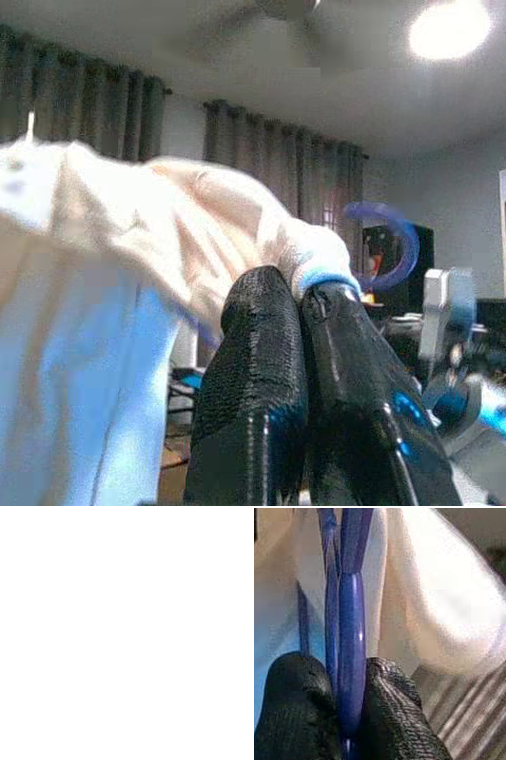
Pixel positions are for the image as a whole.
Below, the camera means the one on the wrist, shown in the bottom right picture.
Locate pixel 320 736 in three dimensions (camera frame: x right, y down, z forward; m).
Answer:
(-0.009, 0.016, 0.065)

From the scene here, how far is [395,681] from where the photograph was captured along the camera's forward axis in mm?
82

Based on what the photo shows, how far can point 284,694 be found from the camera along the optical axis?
0.233ft

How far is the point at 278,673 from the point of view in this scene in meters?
0.08

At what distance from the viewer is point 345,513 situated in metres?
0.07

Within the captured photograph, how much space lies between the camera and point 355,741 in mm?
76

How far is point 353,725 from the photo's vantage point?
7.6cm

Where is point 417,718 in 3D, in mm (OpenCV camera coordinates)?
(6, 14, 74)

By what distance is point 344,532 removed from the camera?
7.5 cm

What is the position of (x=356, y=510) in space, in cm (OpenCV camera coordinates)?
(-0.4, -2.0, 7.0)

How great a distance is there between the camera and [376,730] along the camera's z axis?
70mm

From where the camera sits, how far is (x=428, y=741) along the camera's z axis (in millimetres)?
69
